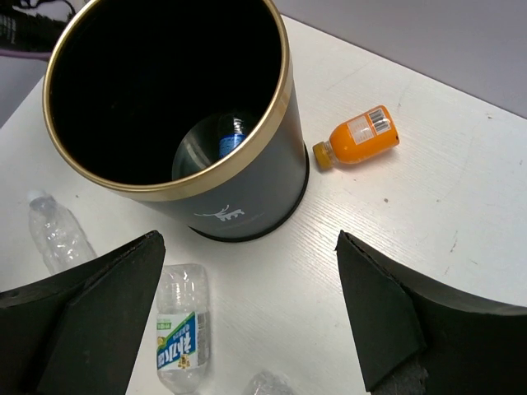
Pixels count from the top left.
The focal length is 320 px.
To pass between the orange bottle @ 362,136 and the white-label bottle @ 181,333 without going around either, which side of the white-label bottle @ 181,333 should the fingers skim past, right or left?
A) right
B) left

A) right

If I rotate the picture 270 degrees clockwise, is the gripper above or below the orange bottle @ 362,136?
A) above
B) below

B) below

With pixel x growing to the right, is the gripper's x-coordinate larger or smaller than the white-label bottle @ 181,333's in the camera image?
A) larger
B) smaller

A) larger

